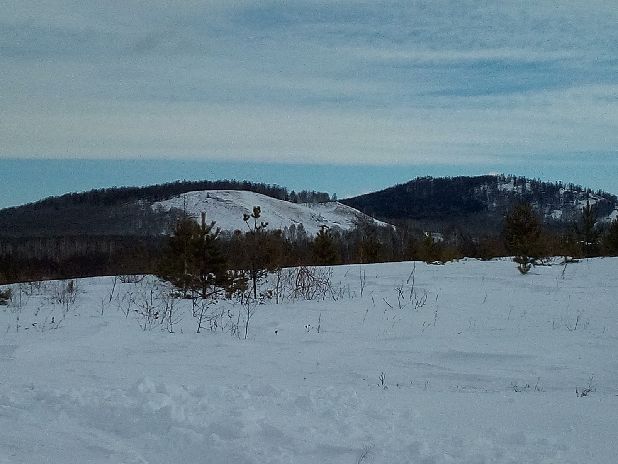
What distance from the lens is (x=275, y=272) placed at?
1354 cm

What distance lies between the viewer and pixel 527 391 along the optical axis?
4496 millimetres

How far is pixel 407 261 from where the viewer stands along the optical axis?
92.3 ft

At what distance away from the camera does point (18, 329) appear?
23.1ft

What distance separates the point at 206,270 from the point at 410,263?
10919 mm

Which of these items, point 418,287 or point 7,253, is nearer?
point 418,287

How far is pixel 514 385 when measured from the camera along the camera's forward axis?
4660 millimetres

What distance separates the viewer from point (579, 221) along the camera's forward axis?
1529 inches

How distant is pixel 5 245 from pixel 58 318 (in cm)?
7581

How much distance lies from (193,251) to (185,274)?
0.65 metres

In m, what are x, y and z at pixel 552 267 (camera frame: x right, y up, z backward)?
(8.43, -1.24, -17.77)

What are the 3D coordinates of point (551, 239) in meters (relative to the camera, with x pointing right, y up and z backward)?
(10.86, -0.35, -23.02)

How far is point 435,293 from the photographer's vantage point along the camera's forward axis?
1070 cm

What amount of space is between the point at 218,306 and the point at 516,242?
50.2 feet

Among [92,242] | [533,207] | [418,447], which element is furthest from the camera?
[92,242]

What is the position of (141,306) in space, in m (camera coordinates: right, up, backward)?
(-2.94, -1.30, -9.01)

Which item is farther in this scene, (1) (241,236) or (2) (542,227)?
(2) (542,227)

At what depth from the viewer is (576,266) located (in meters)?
18.3

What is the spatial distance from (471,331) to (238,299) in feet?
18.9

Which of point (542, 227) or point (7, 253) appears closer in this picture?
point (542, 227)

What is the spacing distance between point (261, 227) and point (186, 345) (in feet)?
26.7

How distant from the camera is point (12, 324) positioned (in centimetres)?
738

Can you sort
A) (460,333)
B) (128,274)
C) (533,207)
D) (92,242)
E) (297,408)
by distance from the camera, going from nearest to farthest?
1. (297,408)
2. (460,333)
3. (128,274)
4. (533,207)
5. (92,242)
